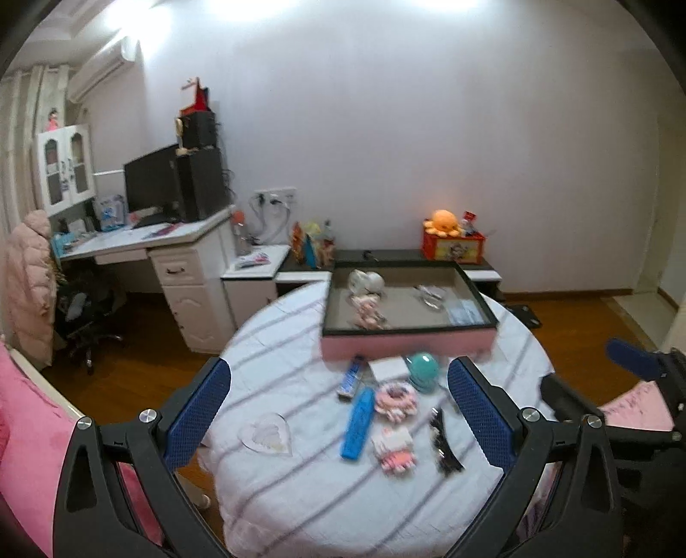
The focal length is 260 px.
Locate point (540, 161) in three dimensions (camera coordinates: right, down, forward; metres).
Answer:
(1.302, -0.775, 1.185)

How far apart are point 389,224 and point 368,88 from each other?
0.80 metres

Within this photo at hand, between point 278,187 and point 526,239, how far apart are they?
1.64 meters

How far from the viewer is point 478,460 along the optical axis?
22.0 cm

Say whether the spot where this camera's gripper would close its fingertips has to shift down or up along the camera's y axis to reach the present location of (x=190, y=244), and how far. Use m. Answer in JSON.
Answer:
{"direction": "up", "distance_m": 0.205}

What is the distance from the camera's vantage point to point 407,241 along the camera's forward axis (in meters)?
1.54

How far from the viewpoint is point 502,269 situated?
156.5cm

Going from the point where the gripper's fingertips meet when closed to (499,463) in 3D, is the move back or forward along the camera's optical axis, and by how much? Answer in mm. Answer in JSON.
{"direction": "back", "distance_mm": 75}

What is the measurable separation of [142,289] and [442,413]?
8.214 ft

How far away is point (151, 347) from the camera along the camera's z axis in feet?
4.66

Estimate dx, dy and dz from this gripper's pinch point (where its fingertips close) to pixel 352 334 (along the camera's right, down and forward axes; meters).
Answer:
(0.023, 0.039, 0.241)

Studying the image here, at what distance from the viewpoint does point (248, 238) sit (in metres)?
1.50

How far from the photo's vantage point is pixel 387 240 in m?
1.54

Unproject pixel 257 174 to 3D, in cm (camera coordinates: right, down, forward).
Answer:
(-45.8, -62.6, 140.1)

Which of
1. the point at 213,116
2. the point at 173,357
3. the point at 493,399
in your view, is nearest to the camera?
the point at 493,399

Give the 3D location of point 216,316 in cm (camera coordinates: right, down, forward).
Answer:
(-62.1, 17.2, 125.7)

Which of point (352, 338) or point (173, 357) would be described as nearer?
point (352, 338)

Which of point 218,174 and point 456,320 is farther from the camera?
point 218,174

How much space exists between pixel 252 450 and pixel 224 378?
0.23m

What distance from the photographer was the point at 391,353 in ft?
1.25

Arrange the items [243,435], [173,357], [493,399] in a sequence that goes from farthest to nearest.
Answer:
[173,357] → [243,435] → [493,399]

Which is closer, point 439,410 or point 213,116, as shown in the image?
point 439,410

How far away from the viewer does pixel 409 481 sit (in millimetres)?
215

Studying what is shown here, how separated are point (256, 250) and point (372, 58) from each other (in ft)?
4.29

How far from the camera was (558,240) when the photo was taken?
1.41 m

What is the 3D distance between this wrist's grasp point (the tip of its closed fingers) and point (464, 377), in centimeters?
6.5

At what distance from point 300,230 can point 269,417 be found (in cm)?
116.5
